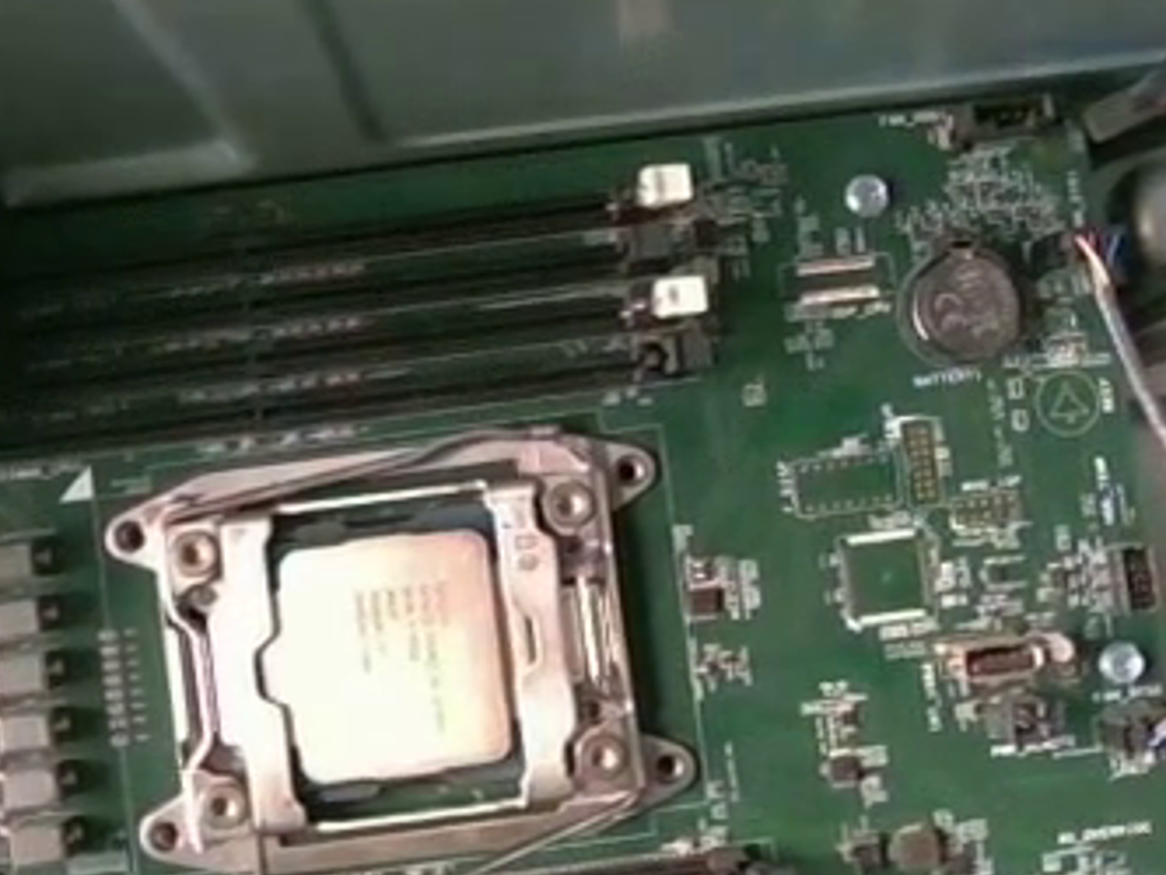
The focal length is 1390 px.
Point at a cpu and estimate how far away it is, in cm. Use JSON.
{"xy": [397, 666], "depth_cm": 25.2}
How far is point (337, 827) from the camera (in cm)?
25.3
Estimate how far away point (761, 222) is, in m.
0.266
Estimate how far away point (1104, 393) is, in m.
0.266
